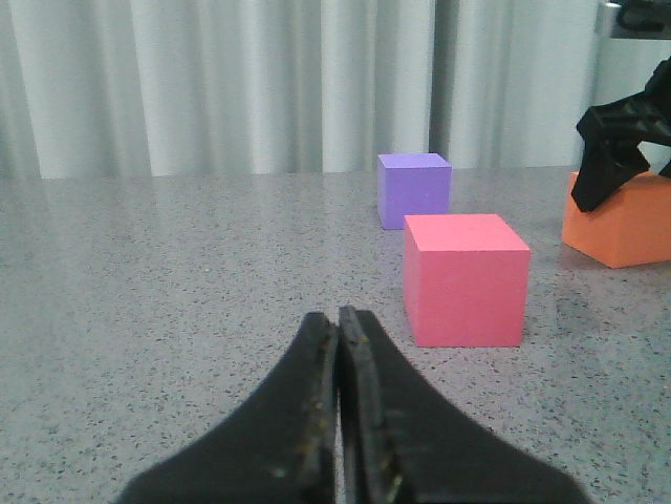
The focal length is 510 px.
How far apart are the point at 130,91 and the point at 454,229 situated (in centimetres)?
52.0

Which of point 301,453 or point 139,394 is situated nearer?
point 301,453

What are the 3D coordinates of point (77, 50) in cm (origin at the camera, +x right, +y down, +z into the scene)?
(-31.9, -21.9, 63.9)

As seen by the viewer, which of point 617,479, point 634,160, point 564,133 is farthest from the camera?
point 564,133

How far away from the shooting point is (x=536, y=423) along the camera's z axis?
23.7cm

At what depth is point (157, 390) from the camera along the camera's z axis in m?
0.263

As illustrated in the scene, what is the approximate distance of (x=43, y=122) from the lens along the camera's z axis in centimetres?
64.8

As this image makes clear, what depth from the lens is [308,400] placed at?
7.8 cm

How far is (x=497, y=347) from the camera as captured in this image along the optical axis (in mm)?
296

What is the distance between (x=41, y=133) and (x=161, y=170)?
150 millimetres

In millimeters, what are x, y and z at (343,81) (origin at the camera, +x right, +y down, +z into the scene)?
(9, -189, 660)

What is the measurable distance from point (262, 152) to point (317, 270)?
1.081 ft

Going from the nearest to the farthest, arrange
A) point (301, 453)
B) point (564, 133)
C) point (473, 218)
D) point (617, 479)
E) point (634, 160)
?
point (301, 453) → point (617, 479) → point (473, 218) → point (634, 160) → point (564, 133)

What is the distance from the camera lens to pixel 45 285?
1.252ft

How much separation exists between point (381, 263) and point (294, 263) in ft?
0.229

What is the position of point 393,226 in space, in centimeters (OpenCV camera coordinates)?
(5.4, -0.2, 48.0)

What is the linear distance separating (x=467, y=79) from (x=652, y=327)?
17.07 inches

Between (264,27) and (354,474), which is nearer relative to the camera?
(354,474)

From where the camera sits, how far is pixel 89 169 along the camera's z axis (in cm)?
68.9

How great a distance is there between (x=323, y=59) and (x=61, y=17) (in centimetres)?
31.7

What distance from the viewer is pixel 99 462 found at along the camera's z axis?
21.9cm

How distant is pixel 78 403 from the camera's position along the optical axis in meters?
0.255
